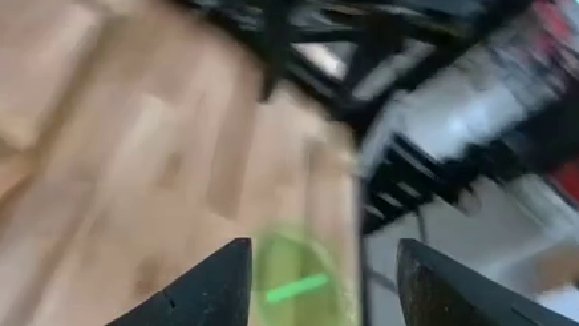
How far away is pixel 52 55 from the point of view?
40.8cm

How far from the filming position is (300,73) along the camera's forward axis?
2.258 ft

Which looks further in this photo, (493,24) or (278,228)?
(493,24)

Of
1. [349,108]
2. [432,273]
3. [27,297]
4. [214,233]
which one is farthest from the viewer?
[349,108]

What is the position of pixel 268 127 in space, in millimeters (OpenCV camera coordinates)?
(-28, -48, 583)

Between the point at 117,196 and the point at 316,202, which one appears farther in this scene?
the point at 316,202

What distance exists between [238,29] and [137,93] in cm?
23.7

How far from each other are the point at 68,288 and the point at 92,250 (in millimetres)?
35

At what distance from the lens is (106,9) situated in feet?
1.62

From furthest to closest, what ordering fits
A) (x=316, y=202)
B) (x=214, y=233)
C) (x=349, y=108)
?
(x=349, y=108), (x=316, y=202), (x=214, y=233)

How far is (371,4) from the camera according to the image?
0.954 ft

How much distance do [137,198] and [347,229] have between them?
29.4 centimetres

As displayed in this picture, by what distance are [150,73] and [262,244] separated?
225 mm

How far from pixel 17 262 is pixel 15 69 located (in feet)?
0.58

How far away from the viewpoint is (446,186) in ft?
2.76

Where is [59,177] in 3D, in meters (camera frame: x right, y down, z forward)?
(-0.186, 0.012, 0.346)

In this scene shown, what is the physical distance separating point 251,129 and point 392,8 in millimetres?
301

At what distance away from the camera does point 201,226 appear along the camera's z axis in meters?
0.41

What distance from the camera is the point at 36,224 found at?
314 mm

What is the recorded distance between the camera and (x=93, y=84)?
1.383 feet

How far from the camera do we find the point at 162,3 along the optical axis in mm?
572

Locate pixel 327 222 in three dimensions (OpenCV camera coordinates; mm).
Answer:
(49, 78, 554)

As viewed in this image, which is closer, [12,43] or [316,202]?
[12,43]
